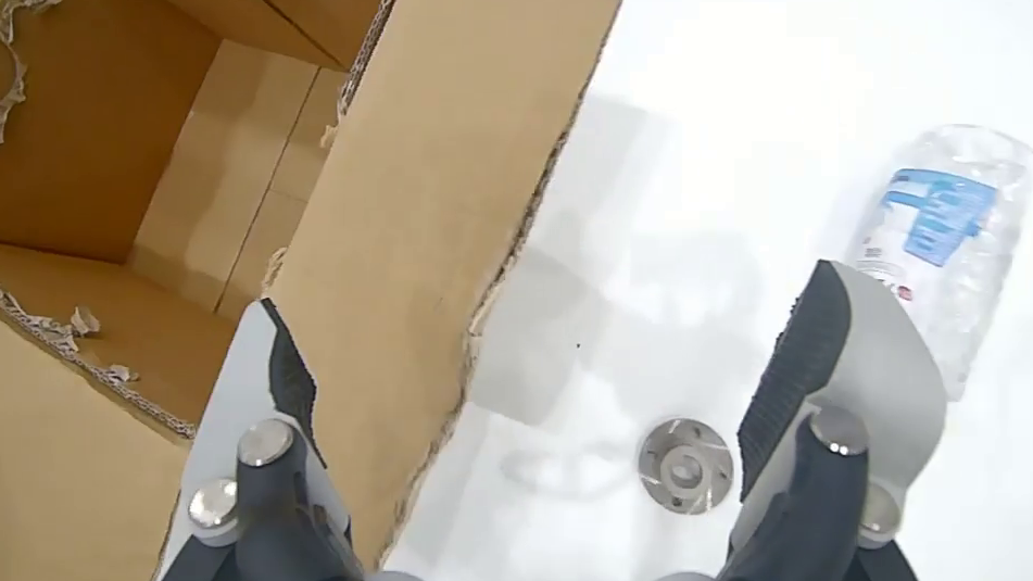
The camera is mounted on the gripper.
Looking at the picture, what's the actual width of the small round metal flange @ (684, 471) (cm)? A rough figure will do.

6 cm

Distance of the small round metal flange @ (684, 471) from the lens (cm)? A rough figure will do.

32 cm

